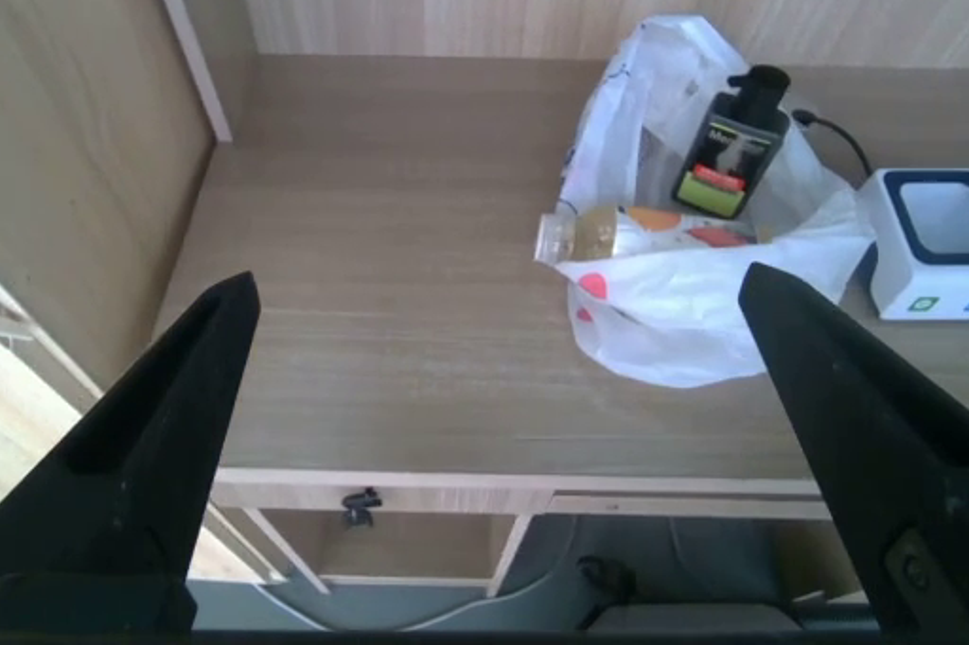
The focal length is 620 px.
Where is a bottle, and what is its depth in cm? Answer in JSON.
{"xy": [744, 127], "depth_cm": 42.8}
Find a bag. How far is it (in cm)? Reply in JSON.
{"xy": [655, 314], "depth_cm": 40.0}
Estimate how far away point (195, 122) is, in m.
0.52
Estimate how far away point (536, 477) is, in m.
0.39
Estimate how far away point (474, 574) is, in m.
0.85
